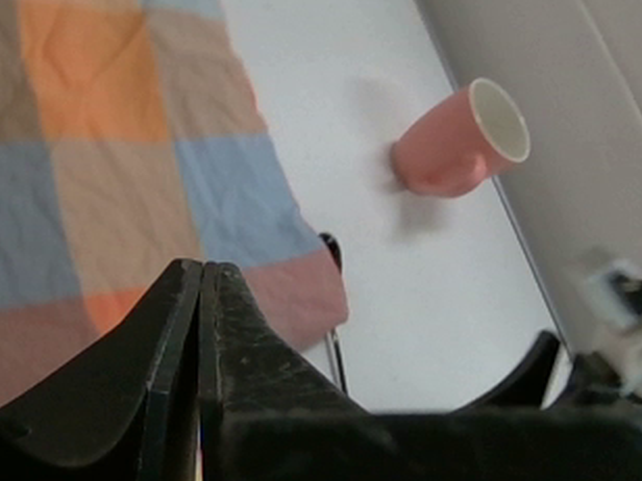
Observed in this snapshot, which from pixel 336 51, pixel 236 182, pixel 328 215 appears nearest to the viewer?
pixel 236 182

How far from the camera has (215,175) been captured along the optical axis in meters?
0.581

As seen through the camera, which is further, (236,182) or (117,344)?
(236,182)

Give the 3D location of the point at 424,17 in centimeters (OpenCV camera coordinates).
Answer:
(11.9, -26.2, 95.8)

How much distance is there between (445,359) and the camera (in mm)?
711

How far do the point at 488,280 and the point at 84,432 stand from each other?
30.03 inches

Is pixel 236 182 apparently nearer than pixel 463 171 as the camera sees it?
Yes

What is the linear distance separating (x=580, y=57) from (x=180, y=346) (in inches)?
34.04

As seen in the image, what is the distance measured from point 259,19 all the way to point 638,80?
404 millimetres

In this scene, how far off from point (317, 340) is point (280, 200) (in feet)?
0.355

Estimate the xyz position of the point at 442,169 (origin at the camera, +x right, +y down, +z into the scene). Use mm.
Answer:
(106, -64, 736)

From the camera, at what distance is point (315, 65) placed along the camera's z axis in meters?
0.748

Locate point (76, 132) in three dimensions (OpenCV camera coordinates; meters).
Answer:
(-0.157, -0.069, 0.505)

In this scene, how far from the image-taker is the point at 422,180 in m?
0.758

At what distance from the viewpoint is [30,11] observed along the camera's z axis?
0.509 meters

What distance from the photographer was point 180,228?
21.46 inches

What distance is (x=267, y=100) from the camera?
2.228 ft

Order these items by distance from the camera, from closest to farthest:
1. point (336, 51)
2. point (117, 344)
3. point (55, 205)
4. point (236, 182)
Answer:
point (117, 344)
point (55, 205)
point (236, 182)
point (336, 51)

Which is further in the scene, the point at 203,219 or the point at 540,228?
the point at 540,228

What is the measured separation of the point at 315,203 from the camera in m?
0.670

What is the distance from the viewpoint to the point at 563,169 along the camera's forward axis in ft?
3.005

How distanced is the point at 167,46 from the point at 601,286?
1.097ft

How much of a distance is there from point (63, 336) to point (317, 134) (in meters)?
0.331
